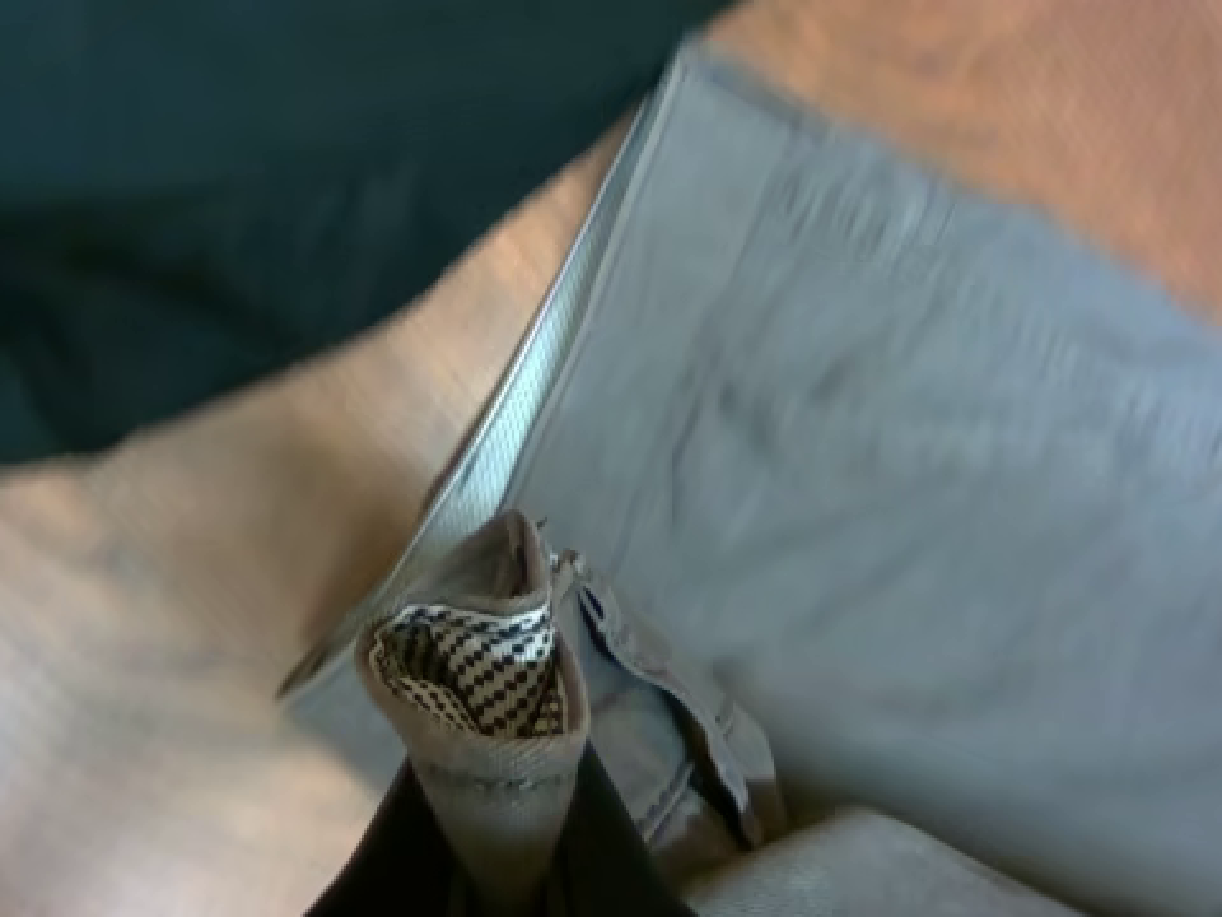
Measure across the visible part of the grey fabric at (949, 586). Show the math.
True size ≈ 19.7 cm
Edges: (849, 794), (1108, 260)
Size in the image = √((1108 − 849)² + (794 − 260)²) = 593 px
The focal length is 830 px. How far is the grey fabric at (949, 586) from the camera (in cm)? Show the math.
Distance = focal length × true size ÷ size in the image = 830 × 19.7 ÷ 593 = 27.6 cm
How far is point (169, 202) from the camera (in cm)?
19.1
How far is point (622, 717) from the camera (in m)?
0.243
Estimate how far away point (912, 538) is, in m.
0.264
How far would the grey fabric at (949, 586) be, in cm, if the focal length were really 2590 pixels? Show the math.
Distance = focal length × true size ÷ size in the image = 2590 × 19.7 ÷ 593 = 86.0 cm
